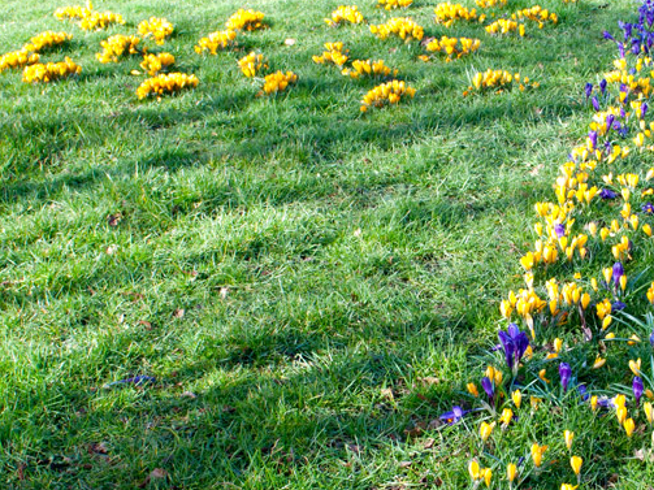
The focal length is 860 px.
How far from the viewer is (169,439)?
3875 mm

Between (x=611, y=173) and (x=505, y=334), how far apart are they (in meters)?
2.22

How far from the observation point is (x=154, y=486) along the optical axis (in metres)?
3.61

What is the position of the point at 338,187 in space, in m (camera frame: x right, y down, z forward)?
(0.11, -0.39, 6.18)

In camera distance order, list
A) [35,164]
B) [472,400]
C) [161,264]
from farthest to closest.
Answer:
[35,164], [161,264], [472,400]

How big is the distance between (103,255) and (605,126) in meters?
3.74

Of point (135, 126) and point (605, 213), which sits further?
point (135, 126)

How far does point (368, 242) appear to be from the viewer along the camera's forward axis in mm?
5352

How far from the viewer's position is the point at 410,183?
6.15 m

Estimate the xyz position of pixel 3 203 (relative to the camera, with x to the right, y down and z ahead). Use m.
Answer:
(-2.10, -0.24, 6.19)

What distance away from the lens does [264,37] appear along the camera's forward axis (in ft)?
31.5

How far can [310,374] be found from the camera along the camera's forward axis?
4204mm

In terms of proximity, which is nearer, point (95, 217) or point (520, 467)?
point (520, 467)

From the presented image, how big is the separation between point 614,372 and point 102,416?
2.39 metres

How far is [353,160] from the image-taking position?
6.54 m

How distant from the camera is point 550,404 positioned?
3737mm

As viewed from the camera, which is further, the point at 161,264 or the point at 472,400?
the point at 161,264

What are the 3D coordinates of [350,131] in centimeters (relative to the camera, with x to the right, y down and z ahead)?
(22, -88, 697)

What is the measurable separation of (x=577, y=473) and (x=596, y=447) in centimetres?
36

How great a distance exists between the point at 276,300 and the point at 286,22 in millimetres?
5980

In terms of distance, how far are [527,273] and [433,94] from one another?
11.2 ft

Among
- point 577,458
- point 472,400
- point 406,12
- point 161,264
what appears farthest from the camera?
point 406,12

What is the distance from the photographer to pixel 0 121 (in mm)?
7354
